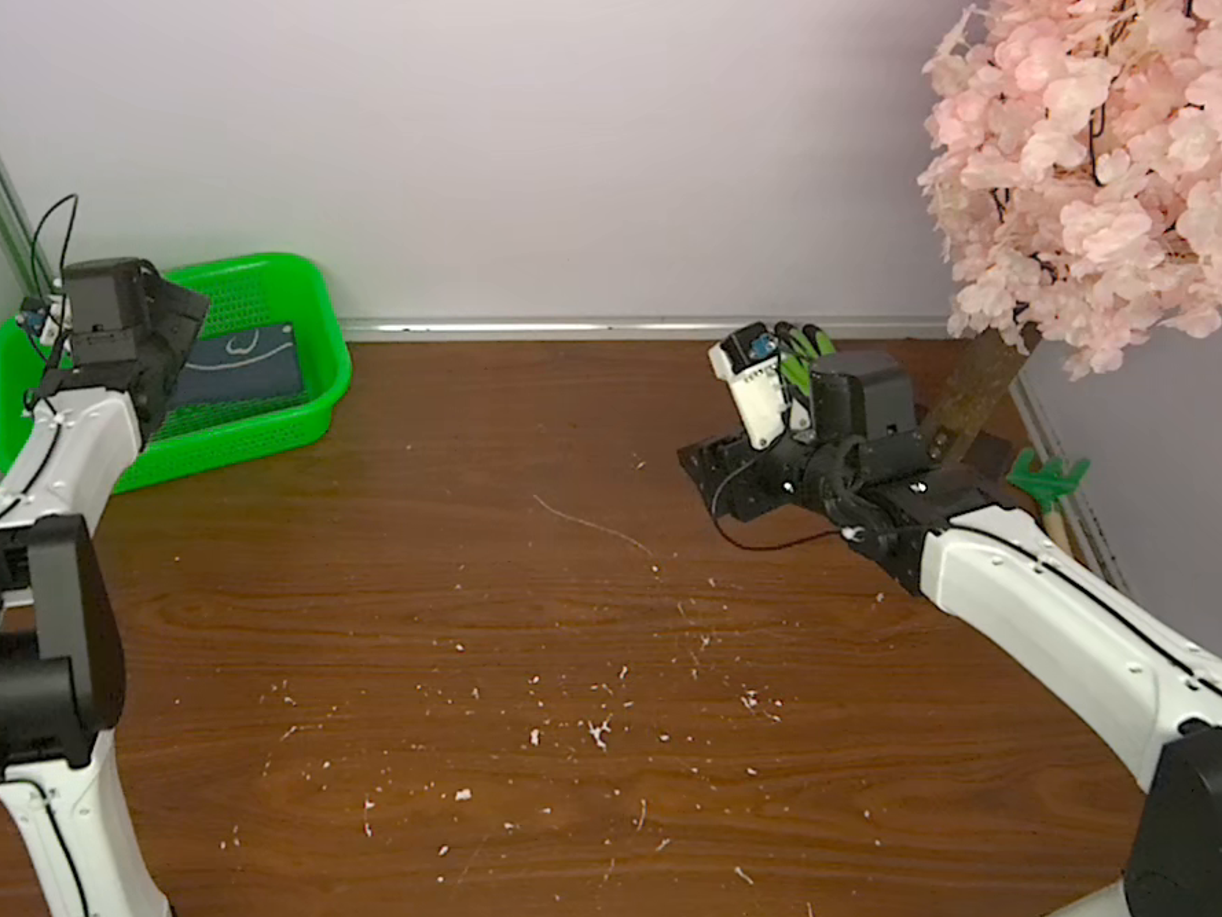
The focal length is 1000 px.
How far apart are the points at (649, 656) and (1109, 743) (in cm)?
47.8
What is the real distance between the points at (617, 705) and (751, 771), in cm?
12.9
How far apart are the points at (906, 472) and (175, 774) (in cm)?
66.7
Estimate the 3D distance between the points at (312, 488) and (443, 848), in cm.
42.2
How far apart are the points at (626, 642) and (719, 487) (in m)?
0.245
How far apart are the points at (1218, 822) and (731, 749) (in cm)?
50.0
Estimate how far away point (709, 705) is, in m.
0.928
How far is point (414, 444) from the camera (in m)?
1.118
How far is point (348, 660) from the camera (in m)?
0.961
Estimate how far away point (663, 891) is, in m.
0.829
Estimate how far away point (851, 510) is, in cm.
64.6
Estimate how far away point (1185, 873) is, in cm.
44.6
